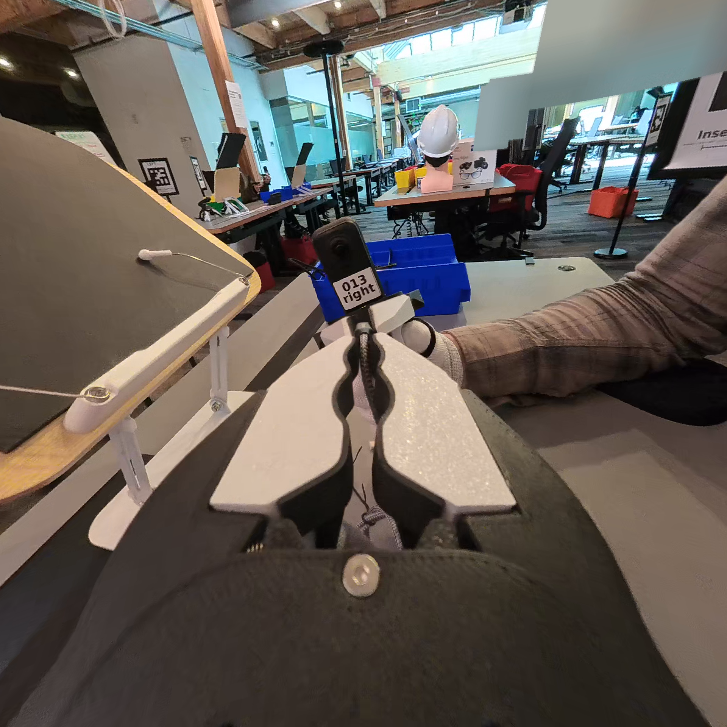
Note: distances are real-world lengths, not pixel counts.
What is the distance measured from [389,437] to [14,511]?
2.688ft

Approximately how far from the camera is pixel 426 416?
8.4cm

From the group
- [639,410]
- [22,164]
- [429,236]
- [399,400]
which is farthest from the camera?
[429,236]

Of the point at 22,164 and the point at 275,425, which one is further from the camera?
the point at 22,164

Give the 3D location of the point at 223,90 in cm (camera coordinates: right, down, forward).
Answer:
(-165.1, -323.2, 360.9)

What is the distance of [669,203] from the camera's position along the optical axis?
3195mm

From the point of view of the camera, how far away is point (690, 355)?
0.34 metres

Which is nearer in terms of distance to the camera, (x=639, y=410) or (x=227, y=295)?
(x=227, y=295)

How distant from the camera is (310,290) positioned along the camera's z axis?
801 mm

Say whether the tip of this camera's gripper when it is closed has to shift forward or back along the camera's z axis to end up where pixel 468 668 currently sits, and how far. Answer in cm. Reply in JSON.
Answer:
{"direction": "back", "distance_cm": 10.2}

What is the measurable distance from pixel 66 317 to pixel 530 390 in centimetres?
43.3

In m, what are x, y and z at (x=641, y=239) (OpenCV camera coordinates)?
(2.674, -1.190, 2.936)

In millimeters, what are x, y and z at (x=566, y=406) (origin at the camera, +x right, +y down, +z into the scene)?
(241, 51, 362)

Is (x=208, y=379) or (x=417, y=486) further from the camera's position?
(x=208, y=379)

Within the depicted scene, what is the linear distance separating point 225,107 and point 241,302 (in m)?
4.80

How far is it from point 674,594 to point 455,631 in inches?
11.35

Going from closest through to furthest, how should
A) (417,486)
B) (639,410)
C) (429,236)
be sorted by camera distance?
(417,486)
(639,410)
(429,236)

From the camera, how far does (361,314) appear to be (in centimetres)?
25.2

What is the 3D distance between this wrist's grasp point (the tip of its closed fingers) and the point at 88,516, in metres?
0.38

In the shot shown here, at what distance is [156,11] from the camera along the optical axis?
470.7 cm

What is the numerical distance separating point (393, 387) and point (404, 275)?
1.576ft

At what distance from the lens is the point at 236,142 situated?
2.27 meters

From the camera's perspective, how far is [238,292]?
1.029 feet

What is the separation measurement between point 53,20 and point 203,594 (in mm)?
8410

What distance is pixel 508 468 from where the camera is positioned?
7.0 centimetres

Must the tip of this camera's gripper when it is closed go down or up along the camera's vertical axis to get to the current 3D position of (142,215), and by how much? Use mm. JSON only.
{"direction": "up", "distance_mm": 147}

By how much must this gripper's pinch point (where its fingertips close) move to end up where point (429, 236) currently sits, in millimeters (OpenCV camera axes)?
(150, -278, 552)
